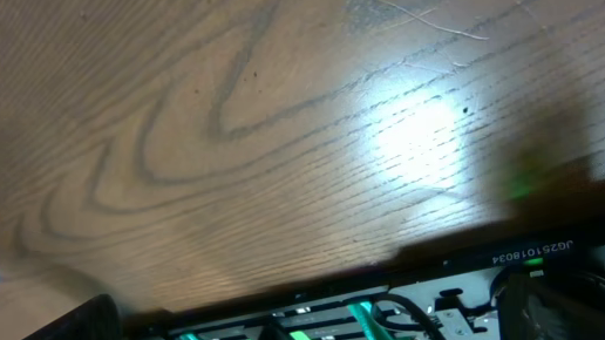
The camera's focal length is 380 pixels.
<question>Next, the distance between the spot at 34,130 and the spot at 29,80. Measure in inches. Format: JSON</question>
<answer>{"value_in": 2.2}</answer>
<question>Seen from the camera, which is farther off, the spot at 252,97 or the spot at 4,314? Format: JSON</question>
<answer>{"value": "spot at 4,314"}</answer>
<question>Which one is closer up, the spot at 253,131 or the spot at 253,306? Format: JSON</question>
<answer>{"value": "spot at 253,131"}</answer>
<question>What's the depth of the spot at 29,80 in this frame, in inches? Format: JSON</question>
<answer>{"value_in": 12.6}</answer>
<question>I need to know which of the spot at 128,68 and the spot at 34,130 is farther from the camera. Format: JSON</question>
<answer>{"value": "spot at 34,130"}</answer>
